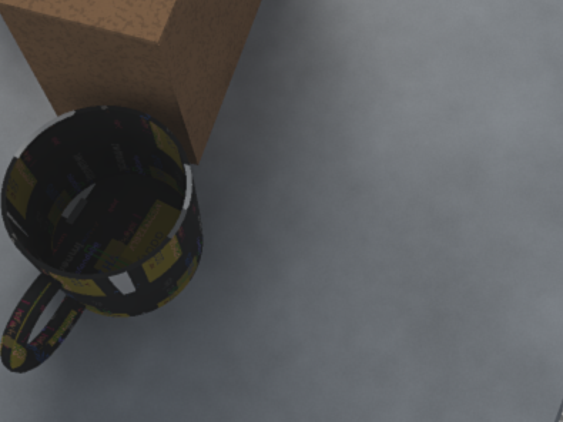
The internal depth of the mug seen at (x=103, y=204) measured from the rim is 5.8cm.
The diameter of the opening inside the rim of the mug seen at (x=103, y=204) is 7.2cm.
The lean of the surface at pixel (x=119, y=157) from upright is 4°.
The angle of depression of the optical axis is 67°.
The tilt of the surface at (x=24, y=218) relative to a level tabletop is 87°.
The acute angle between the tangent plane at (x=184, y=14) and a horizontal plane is 90°.
